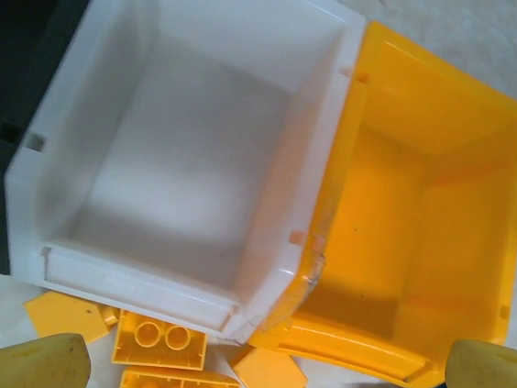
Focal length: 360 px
The longest visible dimension of the orange container at (416, 225) is 18 centimetres.
The orange container at (416, 225) lies at a distance from the white container at (164, 176) of about 18 centimetres.
Of the orange container at (416, 225) and the white container at (164, 176), the camera is farther from the orange container.
